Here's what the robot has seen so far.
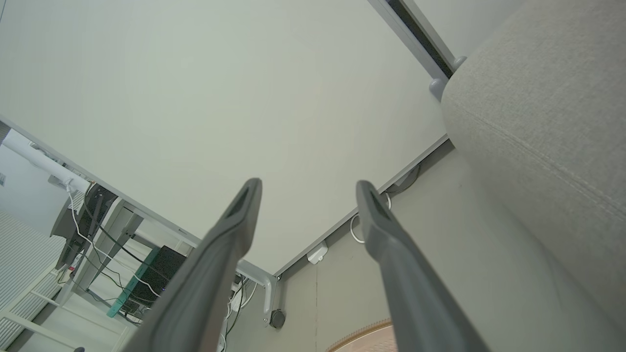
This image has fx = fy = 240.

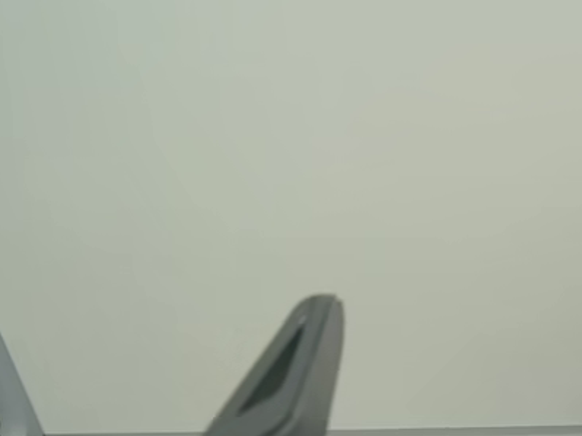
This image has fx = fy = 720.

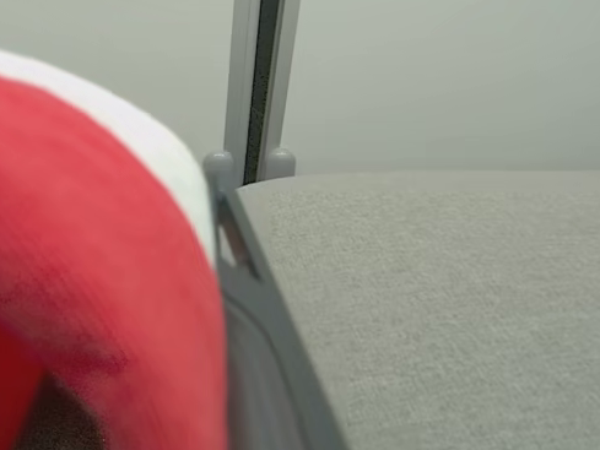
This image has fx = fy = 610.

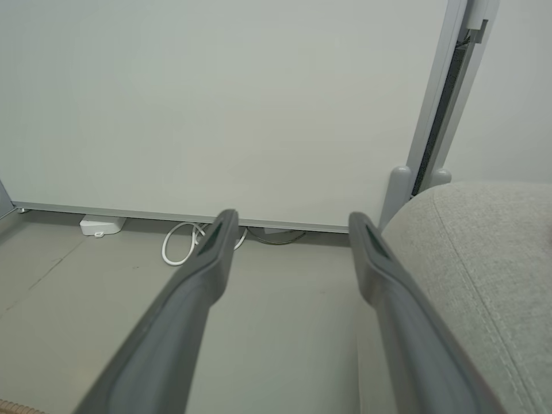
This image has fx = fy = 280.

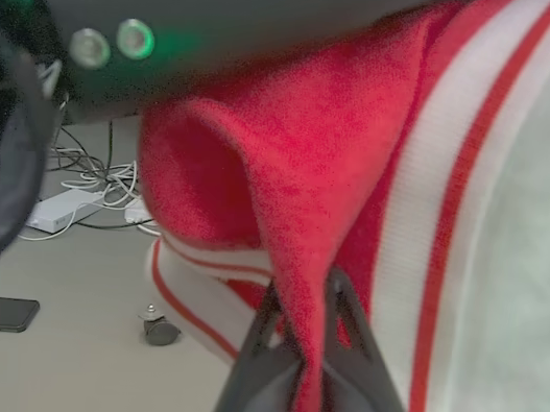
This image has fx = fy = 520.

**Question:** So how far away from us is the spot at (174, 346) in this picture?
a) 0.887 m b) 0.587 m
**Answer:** a

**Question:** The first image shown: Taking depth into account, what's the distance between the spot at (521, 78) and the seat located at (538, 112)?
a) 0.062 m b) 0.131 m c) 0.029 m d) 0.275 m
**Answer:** a

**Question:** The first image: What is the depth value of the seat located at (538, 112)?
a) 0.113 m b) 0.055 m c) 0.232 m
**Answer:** c

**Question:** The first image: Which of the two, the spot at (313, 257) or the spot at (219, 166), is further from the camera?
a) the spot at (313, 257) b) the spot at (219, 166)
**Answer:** a

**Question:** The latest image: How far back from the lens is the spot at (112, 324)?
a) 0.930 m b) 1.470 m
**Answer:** a

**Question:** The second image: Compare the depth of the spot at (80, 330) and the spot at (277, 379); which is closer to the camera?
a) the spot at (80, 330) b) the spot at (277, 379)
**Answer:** b

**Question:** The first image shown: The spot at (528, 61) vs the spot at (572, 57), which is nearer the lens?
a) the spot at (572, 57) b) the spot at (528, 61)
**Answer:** a

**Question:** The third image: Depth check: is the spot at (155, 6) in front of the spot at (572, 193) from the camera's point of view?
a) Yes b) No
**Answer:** b

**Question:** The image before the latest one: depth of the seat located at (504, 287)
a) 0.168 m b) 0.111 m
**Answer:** a

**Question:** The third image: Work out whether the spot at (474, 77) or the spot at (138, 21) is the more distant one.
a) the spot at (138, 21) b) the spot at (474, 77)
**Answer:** b

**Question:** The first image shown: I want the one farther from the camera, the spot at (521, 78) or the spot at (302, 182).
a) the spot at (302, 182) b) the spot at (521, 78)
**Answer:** a

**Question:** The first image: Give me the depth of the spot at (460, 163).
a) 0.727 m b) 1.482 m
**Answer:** a

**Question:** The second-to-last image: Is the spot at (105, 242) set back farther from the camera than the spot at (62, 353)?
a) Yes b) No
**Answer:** a

